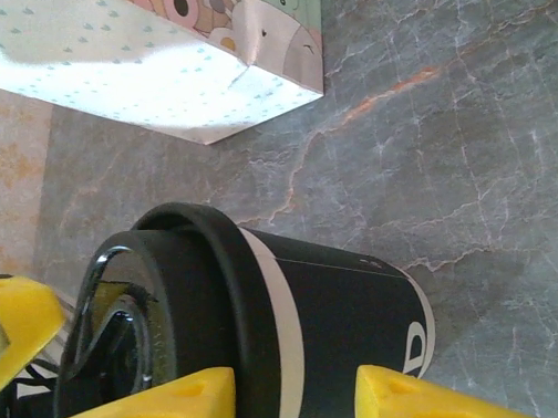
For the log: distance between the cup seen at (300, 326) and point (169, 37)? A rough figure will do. I'd say 131 millimeters.
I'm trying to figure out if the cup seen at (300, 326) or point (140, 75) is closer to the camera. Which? The cup seen at (300, 326) is in front.
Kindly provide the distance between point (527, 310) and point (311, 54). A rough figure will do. They're about 163 millimeters apart.
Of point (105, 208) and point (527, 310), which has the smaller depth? It's point (527, 310).
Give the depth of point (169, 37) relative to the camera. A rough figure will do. 177 millimeters or so.
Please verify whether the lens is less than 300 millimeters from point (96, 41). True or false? True
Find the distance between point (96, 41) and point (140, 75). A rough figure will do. That's roughly 28 millimeters.
